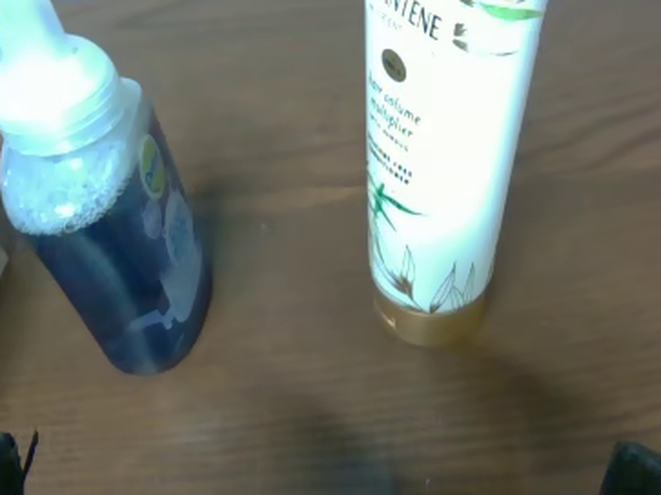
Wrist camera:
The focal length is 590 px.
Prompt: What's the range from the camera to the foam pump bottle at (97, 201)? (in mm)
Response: 189 mm.

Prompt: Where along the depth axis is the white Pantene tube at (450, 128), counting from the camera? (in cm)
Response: Somewhere near 16.8 cm.

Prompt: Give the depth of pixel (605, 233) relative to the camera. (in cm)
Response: Estimated at 28.4 cm.

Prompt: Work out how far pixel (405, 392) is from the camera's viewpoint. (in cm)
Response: Depth: 23.7 cm.

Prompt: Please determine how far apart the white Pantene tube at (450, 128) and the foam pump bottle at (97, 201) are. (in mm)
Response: Best guess: 113 mm.

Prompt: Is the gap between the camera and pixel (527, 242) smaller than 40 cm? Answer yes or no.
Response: yes

